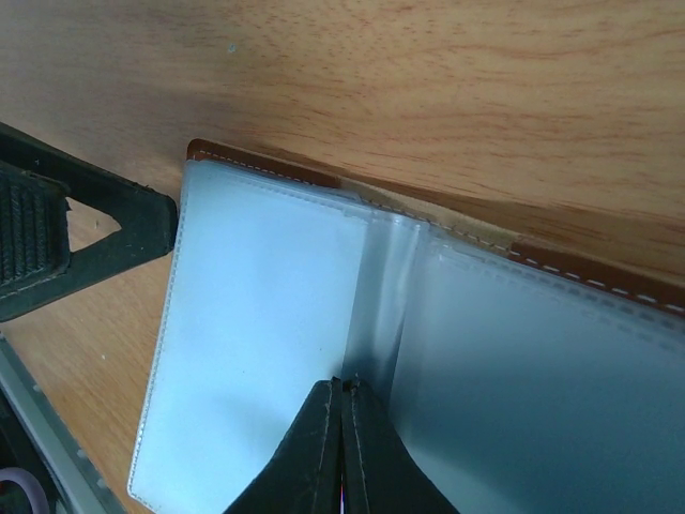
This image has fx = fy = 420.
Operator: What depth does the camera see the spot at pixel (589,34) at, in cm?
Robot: 6.4 cm
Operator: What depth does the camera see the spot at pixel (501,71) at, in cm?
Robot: 7.3 cm
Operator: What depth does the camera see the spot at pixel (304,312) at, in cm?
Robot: 9.4 cm
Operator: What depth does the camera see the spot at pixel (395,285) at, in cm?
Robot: 8.4 cm
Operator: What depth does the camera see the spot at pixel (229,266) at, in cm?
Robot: 10.6 cm
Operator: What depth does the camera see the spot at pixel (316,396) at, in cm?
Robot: 8.2 cm
